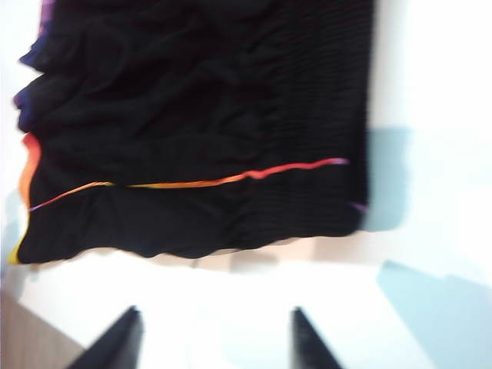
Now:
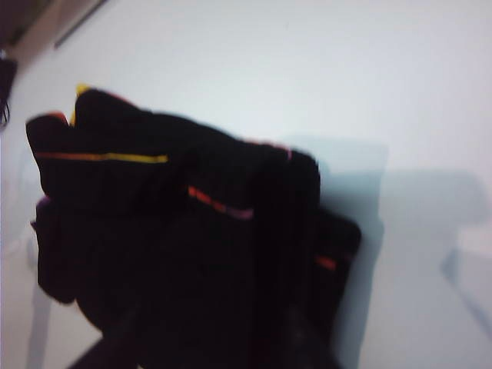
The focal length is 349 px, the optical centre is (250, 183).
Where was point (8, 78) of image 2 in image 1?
out of view
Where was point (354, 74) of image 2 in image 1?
out of view
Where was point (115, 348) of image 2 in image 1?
on the gripper
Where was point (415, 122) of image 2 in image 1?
out of view
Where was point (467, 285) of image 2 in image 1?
out of view
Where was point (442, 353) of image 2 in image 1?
out of view
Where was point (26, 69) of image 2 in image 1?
out of view
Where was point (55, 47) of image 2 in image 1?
out of view
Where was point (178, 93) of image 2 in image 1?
out of view
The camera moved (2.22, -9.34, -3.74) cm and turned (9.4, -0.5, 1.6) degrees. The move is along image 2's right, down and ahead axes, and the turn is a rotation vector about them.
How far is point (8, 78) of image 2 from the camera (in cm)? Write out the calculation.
Same point in image 1: out of view, so can't triangulate
Estimated depth ≈ 76.2 cm
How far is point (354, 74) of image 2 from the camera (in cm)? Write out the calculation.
Same point in image 1: out of view, so can't triangulate
Estimated depth ≈ 19.9 cm
